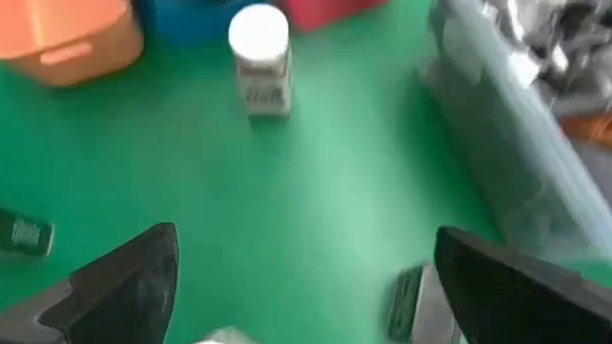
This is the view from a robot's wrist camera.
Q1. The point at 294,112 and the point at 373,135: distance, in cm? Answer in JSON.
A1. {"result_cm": 7.9}

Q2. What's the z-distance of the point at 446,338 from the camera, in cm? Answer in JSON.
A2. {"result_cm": 27.4}

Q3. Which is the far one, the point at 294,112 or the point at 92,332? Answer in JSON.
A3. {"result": "point at 294,112"}

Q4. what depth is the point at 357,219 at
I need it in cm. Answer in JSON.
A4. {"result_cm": 38.4}

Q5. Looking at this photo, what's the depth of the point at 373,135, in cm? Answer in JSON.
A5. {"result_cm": 41.1}

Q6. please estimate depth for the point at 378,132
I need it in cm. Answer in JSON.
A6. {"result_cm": 41.2}

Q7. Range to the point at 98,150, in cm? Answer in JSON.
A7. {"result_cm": 40.7}

